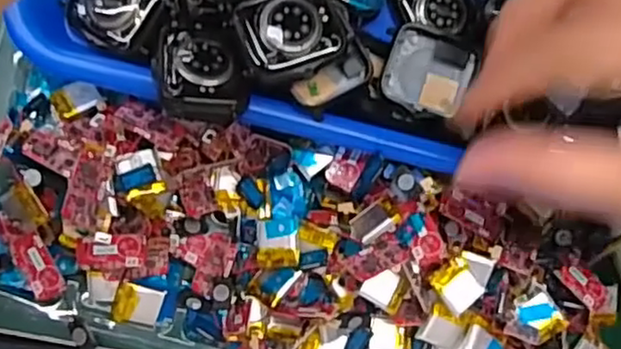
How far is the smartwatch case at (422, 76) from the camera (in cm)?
29.6
